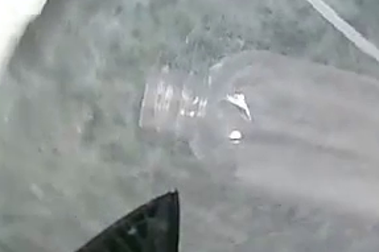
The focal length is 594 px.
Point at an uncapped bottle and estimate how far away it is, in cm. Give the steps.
Location: (334, 134)
Edge pixels: (319, 205), (352, 73)
Apparent size = √((352 - 319)² + (205 - 73)²) = 136 px
Physical size ≈ 5.0 cm
Depth = focal length · physical size / apparent size = 594 · 5.0 / 136 = 21.8 cm
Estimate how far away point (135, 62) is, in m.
0.195
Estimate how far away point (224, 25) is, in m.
0.191
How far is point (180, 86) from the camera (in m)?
0.197
